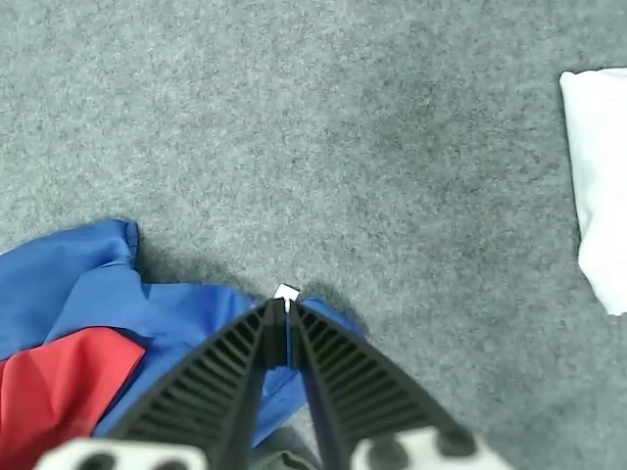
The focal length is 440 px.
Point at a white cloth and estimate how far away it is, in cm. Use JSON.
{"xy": [595, 95], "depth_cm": 27.2}
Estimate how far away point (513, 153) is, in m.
0.279
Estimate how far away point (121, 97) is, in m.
0.322
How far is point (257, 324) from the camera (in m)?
0.124
